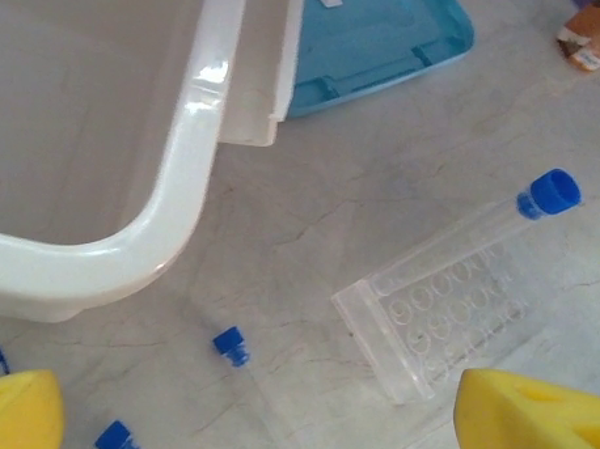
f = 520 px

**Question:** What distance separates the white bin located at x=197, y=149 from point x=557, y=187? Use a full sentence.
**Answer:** The actual distance between the white bin located at x=197, y=149 and point x=557, y=187 is close to 14.0 cm.

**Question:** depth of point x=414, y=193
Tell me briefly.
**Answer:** The camera sees point x=414, y=193 at a depth of 39.1 cm.

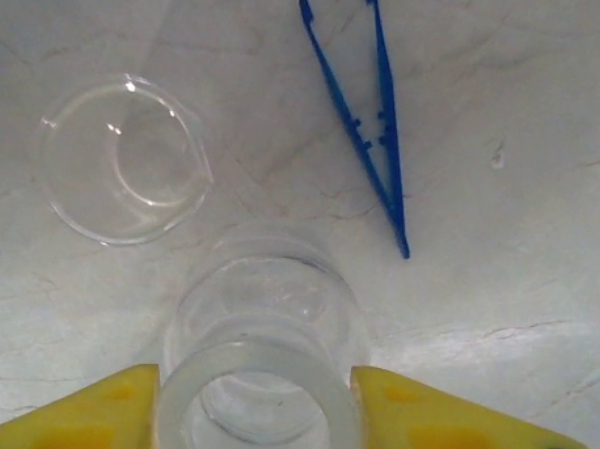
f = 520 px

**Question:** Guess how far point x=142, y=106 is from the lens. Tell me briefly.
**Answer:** Measured from the camera, point x=142, y=106 is 19.7 cm away.

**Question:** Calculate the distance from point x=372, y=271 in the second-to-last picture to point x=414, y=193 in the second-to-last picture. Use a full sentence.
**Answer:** The Euclidean distance from point x=372, y=271 in the second-to-last picture to point x=414, y=193 in the second-to-last picture measures 7.7 cm.

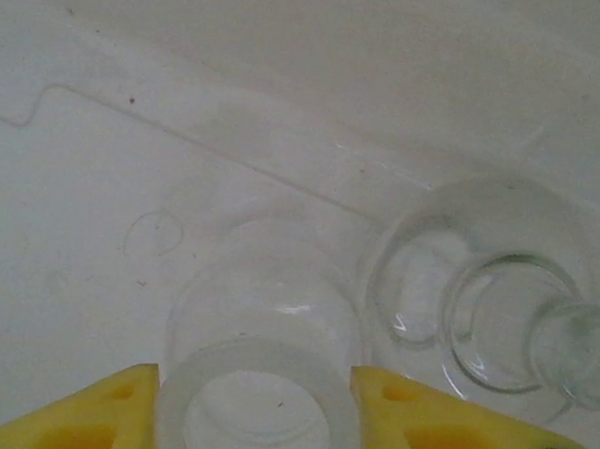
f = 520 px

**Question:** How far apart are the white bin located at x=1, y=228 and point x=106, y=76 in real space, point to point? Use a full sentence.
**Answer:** Measured in 3D, the distance from the white bin located at x=1, y=228 to point x=106, y=76 is 6.7 cm.

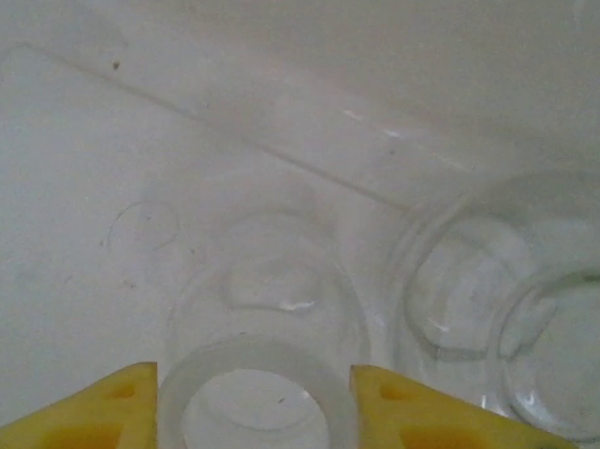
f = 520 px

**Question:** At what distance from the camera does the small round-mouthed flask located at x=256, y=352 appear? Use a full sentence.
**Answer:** From where the picture was taken, the small round-mouthed flask located at x=256, y=352 is about 7.4 cm away.

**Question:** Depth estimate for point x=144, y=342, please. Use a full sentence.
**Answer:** Judging by eye, point x=144, y=342 is 16.1 cm from the camera.

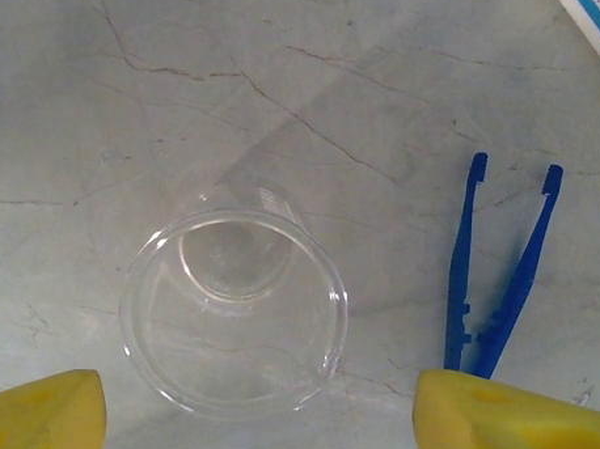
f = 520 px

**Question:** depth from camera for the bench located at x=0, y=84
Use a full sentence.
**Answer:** From the viewpoint of this photo, the bench located at x=0, y=84 is 14.8 cm away.

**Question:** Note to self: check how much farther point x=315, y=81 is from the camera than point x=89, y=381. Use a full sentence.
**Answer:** The camera's distance to point x=315, y=81 is greater than its distance to point x=89, y=381 by 7.4 cm.

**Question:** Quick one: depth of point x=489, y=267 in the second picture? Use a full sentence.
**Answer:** The camera is separated from point x=489, y=267 in the second picture by 21.4 cm.

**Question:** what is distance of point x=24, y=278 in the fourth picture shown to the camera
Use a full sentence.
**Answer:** The distance from the camera to point x=24, y=278 in the fourth picture shown is 15.1 cm.

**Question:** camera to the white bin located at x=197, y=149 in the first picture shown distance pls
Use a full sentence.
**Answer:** The camera is separated from the white bin located at x=197, y=149 in the first picture shown by 13.5 cm.

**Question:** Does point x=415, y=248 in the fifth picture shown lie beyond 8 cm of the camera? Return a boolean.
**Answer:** True

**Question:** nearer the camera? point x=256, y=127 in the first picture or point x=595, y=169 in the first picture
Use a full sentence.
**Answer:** Measured from the camera, the closer of point x=256, y=127 in the first picture and point x=595, y=169 in the first picture is point x=256, y=127 in the first picture.

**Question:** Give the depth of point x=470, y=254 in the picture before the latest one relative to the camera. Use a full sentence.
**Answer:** Point x=470, y=254 in the picture before the latest one sits 17.0 cm from the camera.

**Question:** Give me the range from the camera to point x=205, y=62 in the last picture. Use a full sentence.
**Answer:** Relative to the camera, point x=205, y=62 in the last picture sits at a depth of 15.3 cm.

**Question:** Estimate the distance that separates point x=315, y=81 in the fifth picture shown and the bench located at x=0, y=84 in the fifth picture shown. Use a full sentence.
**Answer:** The distance of point x=315, y=81 in the fifth picture shown from the bench located at x=0, y=84 in the fifth picture shown is about 9.7 cm.

